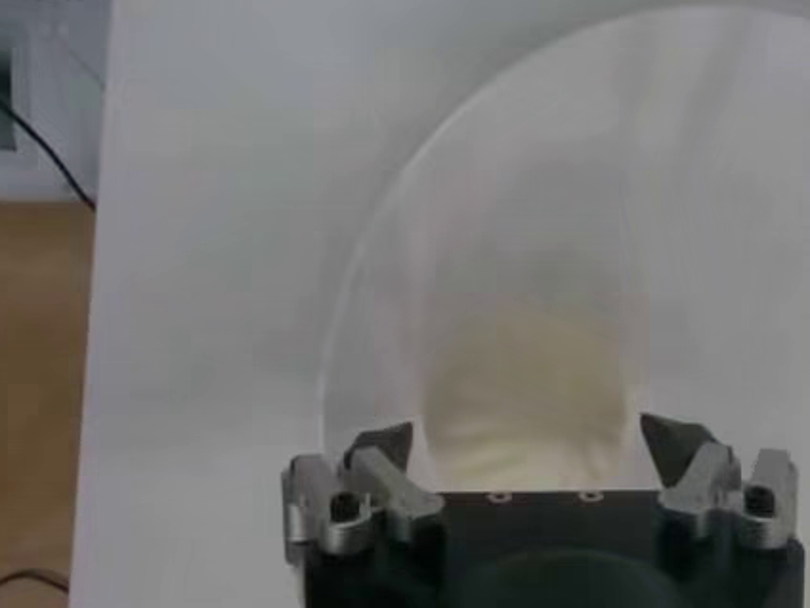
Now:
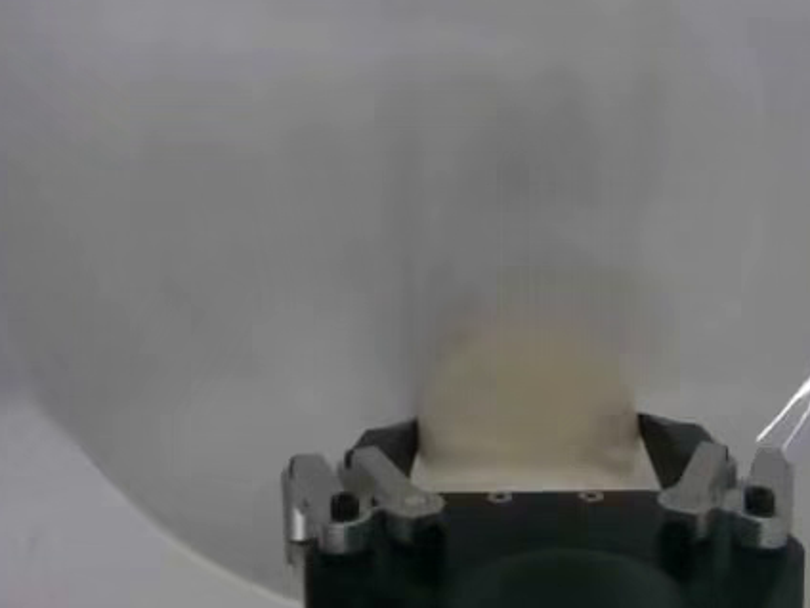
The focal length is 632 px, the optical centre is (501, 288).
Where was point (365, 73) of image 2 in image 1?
[615, 318]
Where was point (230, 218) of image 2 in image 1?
[491, 422]
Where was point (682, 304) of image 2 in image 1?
out of view
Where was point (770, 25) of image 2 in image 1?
out of view
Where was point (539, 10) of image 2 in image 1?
[761, 278]
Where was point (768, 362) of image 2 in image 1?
out of view
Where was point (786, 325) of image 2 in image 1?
out of view
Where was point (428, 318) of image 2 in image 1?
hidden
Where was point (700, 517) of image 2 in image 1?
on the gripper
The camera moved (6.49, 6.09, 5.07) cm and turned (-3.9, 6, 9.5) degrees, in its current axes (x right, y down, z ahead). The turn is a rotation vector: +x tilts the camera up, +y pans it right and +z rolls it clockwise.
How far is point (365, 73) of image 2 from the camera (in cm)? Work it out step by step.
In image 1: (615, 318)
Lens distortion: small
Without the rotation = (615, 318) rotated by (3.9, -6, -9.5) degrees = (548, 261)
Parallax in y = 261 − 73 = 188 px
Pixels from centre = 261 − 288 = -27 px
Depth = (focal length × move down − pixels from centre × move ahead) ÷ parallax = (632 × 6.09 − (-27) × 5.07) ÷ 188 = (3848.88 − (-136.89)) ÷ 188 = 3985.77 ÷ 188 = 21.2 cm
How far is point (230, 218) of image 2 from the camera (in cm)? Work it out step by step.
In image 1: (491, 422)
Lens distortion: small
Without the rotation = (491, 422) rotated by (3.9, -6, -9.5) degrees = (444, 384)
Parallax in x = 444 − 230 = 214 px
Pixels from centre = 444 − 501 = -57 px
Depth = (focal length × move right − pixels from centre × move ahead) ÷ parallax = (632 × 6.49 − (-57) × 5.07) ÷ 214 = (4101.68 − (-288.99)) ÷ 214 = 4390.67 ÷ 214 = 20.5 cm
